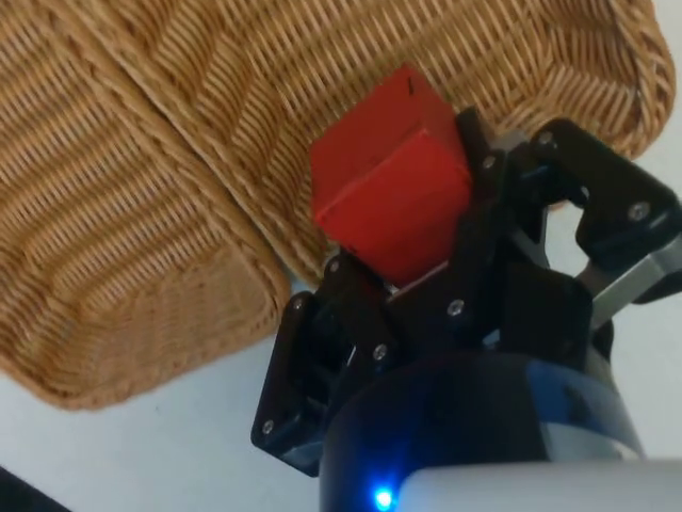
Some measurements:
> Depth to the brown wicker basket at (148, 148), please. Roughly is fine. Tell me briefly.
The depth is 30 cm.
